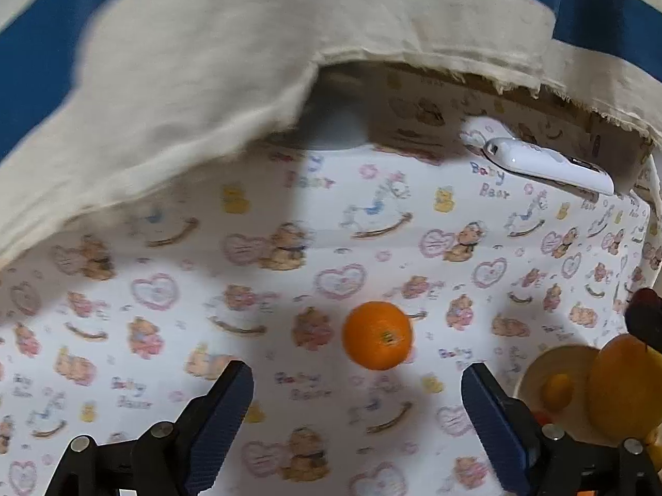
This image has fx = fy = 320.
the loose orange est. width (millimeters): 50
nearer the camera, the pale bowl or the striped hanging cloth: striped hanging cloth
